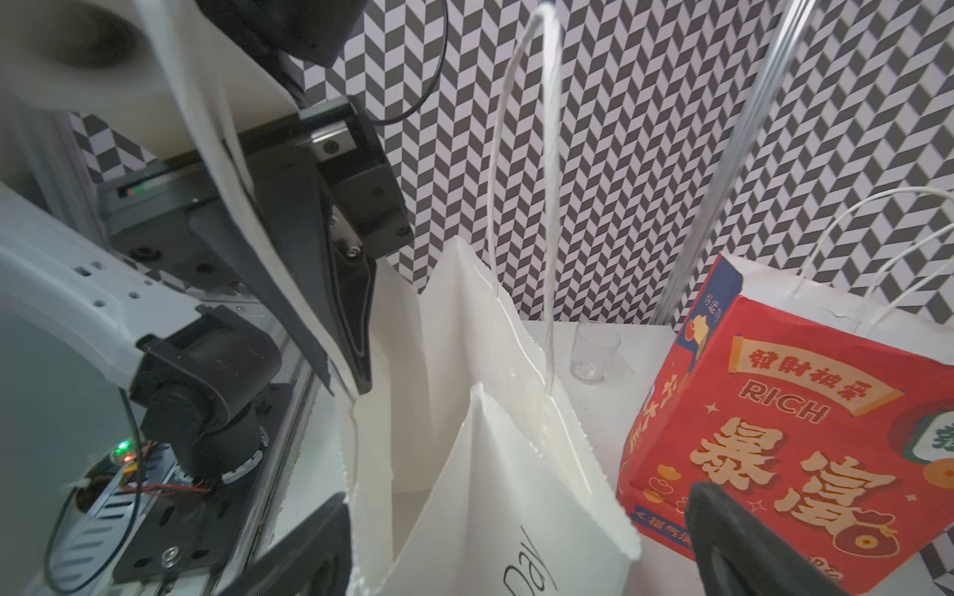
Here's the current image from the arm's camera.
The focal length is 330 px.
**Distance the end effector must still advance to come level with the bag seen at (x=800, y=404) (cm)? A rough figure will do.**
13

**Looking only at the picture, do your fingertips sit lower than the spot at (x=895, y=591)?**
no

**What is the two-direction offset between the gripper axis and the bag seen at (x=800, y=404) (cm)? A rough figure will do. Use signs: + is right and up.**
21, -8

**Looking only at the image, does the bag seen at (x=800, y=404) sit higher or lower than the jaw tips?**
higher

